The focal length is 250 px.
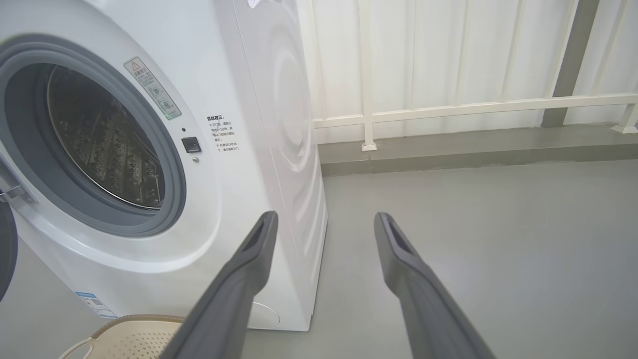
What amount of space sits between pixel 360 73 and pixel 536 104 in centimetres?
78.1

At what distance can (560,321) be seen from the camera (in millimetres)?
485

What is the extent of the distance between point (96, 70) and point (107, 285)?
1.544 ft

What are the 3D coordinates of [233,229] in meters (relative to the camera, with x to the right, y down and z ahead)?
(-0.135, 0.050, 0.390)

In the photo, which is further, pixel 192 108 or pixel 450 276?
pixel 450 276

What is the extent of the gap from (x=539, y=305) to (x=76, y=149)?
3.466 feet

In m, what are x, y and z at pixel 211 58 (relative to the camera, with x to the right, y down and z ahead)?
(-0.114, -0.150, 0.261)

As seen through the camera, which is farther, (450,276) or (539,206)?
(539,206)

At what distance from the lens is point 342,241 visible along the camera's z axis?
802 mm

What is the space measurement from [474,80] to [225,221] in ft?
3.887

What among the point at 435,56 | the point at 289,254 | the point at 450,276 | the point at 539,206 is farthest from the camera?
the point at 435,56

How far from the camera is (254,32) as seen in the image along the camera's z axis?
1.039ft

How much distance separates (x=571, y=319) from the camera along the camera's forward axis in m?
0.485

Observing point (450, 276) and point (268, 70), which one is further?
point (450, 276)

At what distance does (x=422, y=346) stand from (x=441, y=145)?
1251 millimetres

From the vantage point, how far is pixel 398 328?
0.534 meters

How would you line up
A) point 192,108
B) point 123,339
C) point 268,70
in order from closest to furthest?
point 192,108
point 268,70
point 123,339

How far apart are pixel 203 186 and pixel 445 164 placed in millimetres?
1037

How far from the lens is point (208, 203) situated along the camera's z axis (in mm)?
391

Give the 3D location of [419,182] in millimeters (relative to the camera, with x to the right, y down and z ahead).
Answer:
(433, -69, 1044)

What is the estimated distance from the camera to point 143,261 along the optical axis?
1.627ft

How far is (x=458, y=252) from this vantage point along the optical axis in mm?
690

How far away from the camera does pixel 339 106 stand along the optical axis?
47.16 inches
